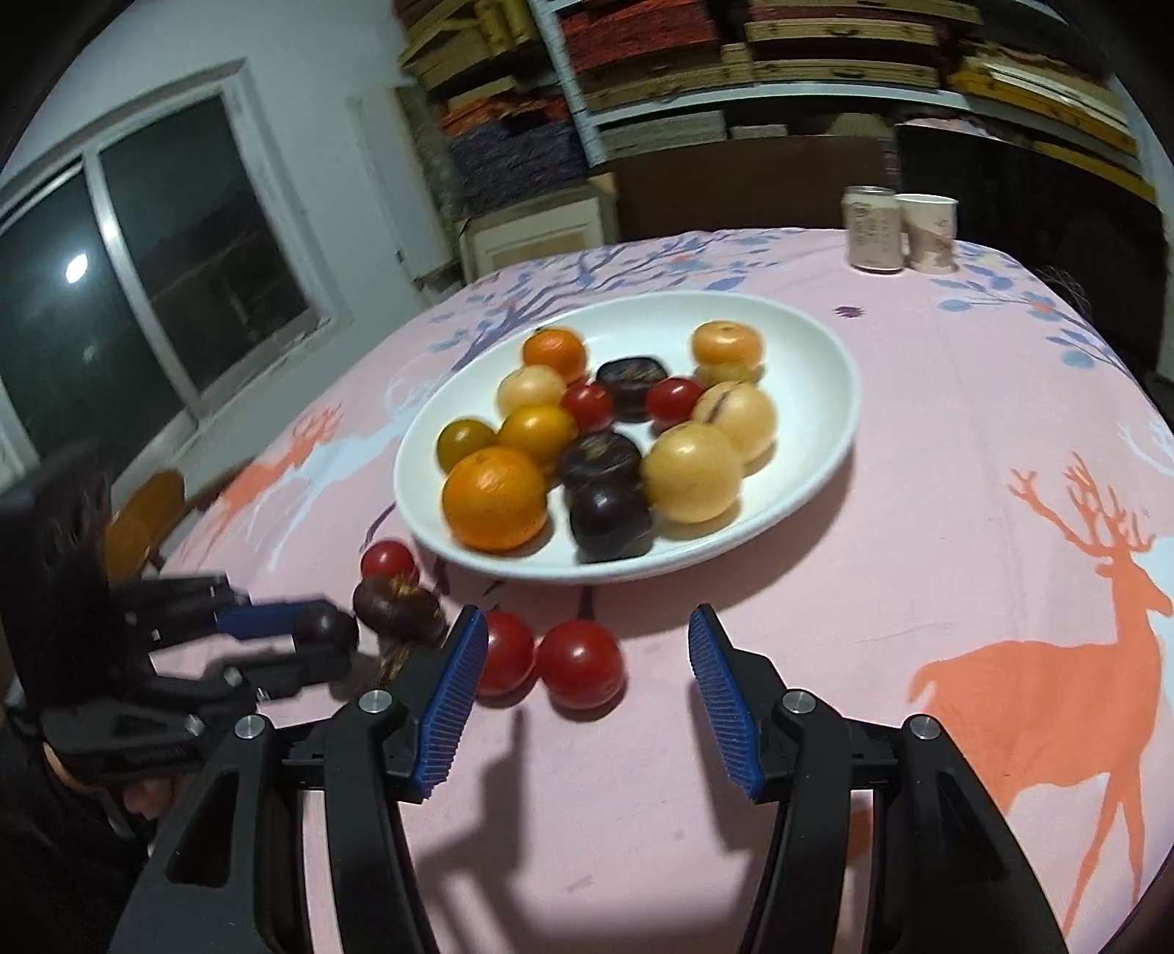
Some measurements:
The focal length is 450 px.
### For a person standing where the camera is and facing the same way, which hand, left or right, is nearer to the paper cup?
right

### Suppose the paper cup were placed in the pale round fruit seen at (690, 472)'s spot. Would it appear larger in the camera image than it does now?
yes

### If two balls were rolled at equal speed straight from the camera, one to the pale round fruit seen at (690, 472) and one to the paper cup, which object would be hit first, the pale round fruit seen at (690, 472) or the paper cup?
the pale round fruit

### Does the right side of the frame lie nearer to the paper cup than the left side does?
yes

